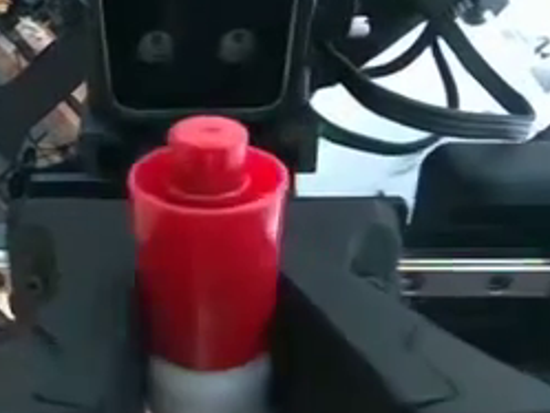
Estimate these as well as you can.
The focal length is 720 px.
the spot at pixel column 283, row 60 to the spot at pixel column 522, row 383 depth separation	9.6 cm.
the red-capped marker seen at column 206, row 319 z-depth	8.4 cm.
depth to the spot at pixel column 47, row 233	14.5 cm.
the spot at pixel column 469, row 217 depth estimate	18.2 cm.
